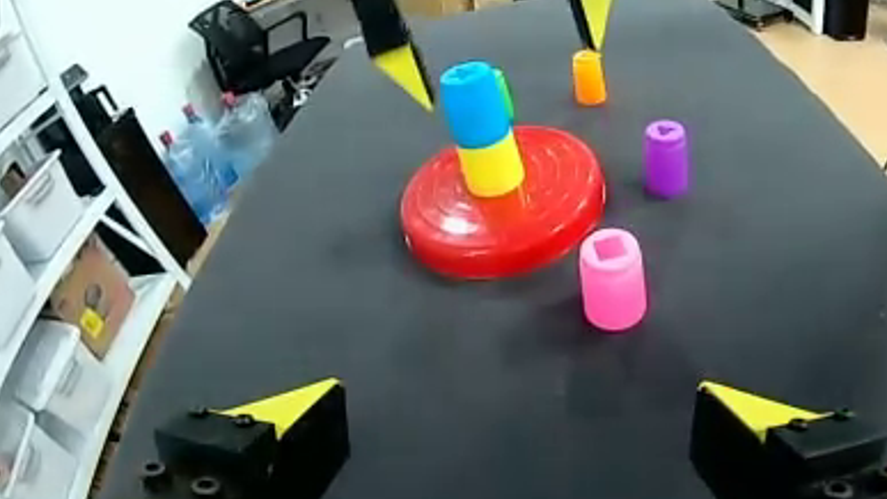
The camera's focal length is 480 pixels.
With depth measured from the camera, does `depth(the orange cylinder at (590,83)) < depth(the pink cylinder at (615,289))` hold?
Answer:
no
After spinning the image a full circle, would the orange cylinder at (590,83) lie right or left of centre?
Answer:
right
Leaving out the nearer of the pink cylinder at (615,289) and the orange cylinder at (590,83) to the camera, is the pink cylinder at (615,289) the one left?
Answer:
no
